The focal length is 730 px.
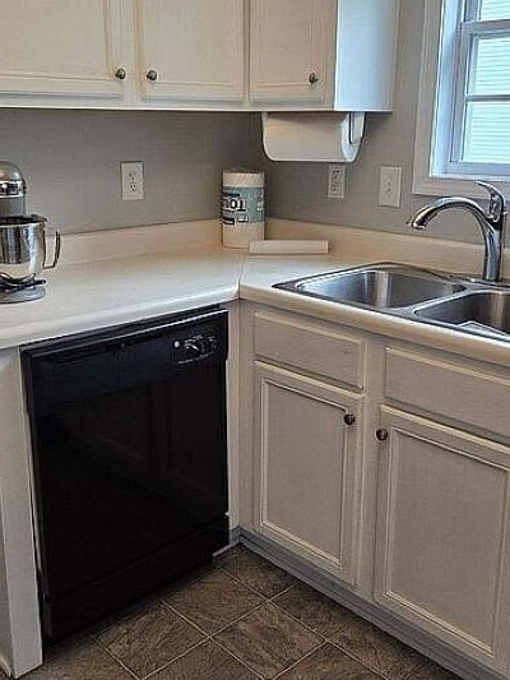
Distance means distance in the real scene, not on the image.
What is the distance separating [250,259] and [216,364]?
515mm

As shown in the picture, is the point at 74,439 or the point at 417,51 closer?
the point at 74,439

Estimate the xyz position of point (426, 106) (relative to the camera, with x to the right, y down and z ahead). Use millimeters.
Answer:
(533, -725, 2256)

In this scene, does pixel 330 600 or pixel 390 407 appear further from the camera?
pixel 330 600

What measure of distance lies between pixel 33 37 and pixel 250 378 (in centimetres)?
108

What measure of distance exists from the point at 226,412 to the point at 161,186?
34.2 inches

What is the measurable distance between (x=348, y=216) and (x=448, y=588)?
1.30 m

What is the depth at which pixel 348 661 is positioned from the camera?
189 centimetres

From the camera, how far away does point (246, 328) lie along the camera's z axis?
83.5 inches

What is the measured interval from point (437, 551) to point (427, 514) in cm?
9

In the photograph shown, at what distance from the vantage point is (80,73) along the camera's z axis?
1949 millimetres

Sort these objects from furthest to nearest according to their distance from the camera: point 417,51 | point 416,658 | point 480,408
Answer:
point 417,51
point 416,658
point 480,408

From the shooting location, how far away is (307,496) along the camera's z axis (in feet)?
6.80

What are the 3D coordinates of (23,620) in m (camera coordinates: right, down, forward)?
(-0.56, 0.68, 1.80)

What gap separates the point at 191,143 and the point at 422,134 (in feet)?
2.66

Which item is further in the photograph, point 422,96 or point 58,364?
point 422,96

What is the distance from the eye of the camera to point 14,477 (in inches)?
67.1

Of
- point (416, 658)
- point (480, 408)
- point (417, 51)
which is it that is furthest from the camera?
point (417, 51)

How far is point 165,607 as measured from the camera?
6.86 feet

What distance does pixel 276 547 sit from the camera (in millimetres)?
2262

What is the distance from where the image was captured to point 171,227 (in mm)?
2572

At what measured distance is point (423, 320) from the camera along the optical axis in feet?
5.60

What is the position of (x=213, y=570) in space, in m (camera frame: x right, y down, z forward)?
(-0.13, 0.71, 2.26)
